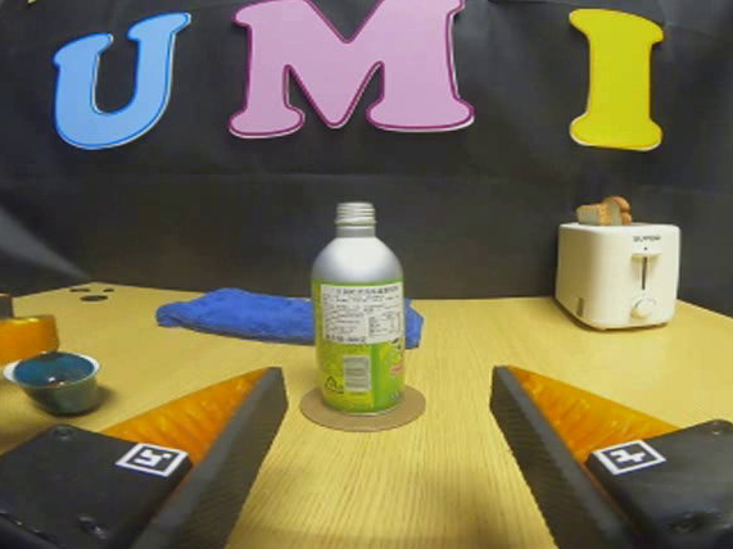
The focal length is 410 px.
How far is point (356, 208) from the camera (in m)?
0.28
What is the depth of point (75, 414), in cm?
22.7
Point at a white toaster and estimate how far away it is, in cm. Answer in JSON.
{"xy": [616, 258], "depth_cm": 43.8}
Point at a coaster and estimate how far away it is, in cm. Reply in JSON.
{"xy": [342, 422], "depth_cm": 27.9}
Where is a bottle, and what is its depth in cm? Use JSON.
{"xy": [360, 313], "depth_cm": 26.8}
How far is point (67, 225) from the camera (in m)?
0.62
